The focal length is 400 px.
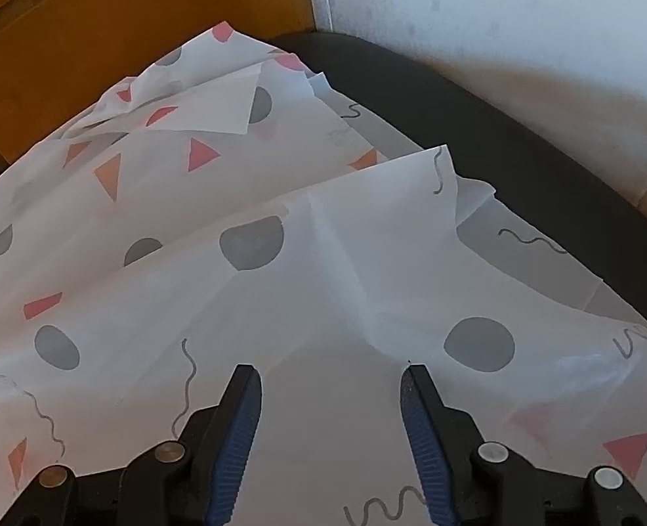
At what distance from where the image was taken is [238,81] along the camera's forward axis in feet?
0.916

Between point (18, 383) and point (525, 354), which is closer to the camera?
point (525, 354)

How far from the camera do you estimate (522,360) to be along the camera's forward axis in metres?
0.158

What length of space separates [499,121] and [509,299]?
0.163 meters

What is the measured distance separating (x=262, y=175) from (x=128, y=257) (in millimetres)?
108

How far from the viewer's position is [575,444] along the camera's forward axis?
0.496ft

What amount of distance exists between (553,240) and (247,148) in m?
0.216

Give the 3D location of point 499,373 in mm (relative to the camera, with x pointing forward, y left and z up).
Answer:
(165, -79, -49)

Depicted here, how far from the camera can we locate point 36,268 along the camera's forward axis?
0.809 feet

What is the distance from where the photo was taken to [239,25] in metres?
0.381

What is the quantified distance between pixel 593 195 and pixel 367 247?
0.603 ft

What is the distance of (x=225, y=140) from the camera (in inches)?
10.93

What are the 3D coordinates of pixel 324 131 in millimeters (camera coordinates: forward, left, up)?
(286, -1, 96)

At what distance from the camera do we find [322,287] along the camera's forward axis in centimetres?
18.5

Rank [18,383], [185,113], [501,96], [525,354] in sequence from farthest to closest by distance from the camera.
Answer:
[501,96], [185,113], [18,383], [525,354]

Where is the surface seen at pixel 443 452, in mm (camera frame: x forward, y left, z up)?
(77, -26, -40)

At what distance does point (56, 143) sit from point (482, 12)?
0.395m

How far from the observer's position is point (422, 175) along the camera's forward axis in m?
0.198

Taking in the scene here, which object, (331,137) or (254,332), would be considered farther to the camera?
(331,137)

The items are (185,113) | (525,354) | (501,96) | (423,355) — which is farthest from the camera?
(501,96)

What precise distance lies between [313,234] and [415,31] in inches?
10.78

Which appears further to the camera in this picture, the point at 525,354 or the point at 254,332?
the point at 254,332

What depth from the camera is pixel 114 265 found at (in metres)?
0.249
